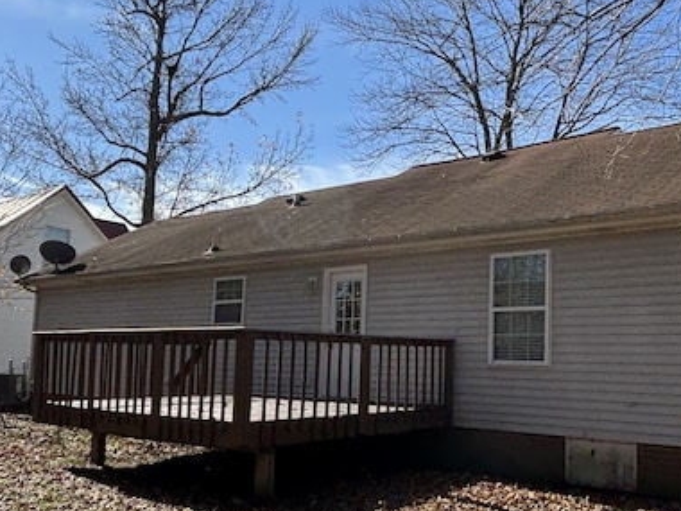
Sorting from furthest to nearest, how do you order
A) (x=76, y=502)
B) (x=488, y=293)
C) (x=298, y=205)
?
1. (x=298, y=205)
2. (x=488, y=293)
3. (x=76, y=502)

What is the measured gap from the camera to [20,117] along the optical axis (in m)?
22.4

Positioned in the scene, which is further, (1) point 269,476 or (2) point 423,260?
(2) point 423,260

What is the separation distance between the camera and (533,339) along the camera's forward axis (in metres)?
8.52

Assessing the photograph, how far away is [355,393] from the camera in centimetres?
1057

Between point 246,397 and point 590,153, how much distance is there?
666cm

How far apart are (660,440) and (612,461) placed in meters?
0.64

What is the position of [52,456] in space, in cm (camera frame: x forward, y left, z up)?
(968, 379, -269)

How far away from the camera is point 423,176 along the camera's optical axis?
13.2 metres

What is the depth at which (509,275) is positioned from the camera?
8.85 metres

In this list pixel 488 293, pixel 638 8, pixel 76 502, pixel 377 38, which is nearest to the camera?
pixel 638 8

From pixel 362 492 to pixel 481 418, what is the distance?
201 centimetres

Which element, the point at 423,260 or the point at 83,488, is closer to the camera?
the point at 83,488

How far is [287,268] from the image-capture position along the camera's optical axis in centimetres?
1147

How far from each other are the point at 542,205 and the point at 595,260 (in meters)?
1.16

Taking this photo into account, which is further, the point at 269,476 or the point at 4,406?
the point at 4,406

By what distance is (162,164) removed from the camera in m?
24.6

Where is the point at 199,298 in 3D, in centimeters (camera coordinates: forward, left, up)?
(1280, 246, -78)

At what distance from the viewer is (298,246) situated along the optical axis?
1084 cm

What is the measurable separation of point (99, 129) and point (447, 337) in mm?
18240

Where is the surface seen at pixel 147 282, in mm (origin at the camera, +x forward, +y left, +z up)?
(13910, 3626, -540)

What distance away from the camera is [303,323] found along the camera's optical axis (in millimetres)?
11030

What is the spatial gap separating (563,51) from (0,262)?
21.1 meters
